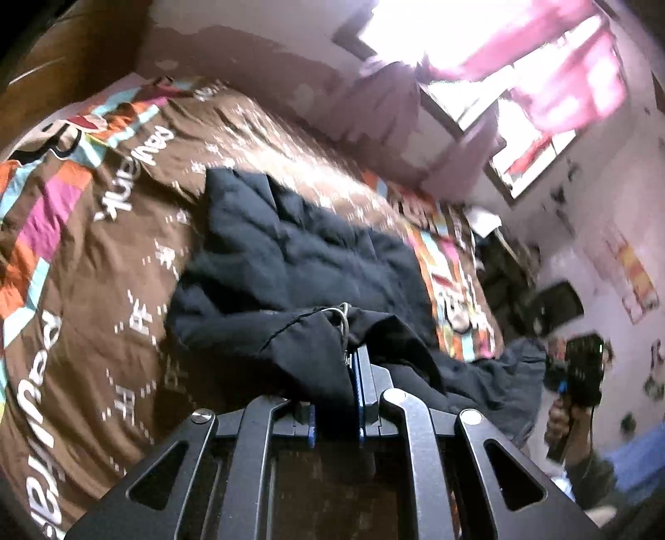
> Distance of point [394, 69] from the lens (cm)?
82.0 cm.
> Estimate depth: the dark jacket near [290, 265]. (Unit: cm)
35.8 cm.
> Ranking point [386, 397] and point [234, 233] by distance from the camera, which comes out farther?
Point [234, 233].
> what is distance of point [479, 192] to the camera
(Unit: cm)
148.2 cm.
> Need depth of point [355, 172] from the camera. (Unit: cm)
100.7 cm.
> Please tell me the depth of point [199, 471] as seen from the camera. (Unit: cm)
4.4 cm.
